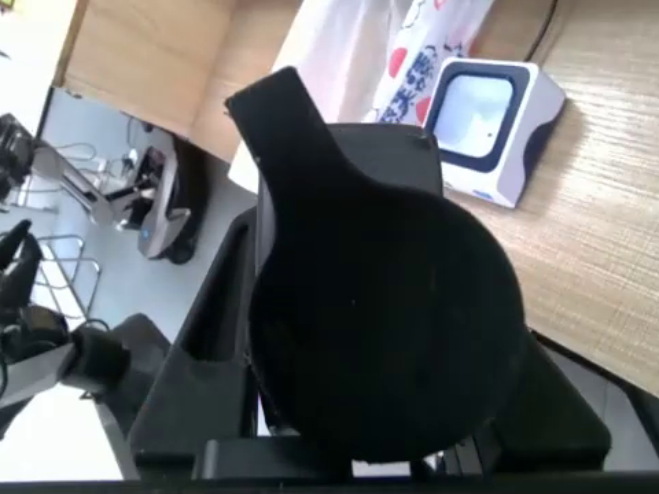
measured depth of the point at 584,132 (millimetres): 386
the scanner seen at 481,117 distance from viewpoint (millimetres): 391
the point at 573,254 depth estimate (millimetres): 369
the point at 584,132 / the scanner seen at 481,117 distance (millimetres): 83
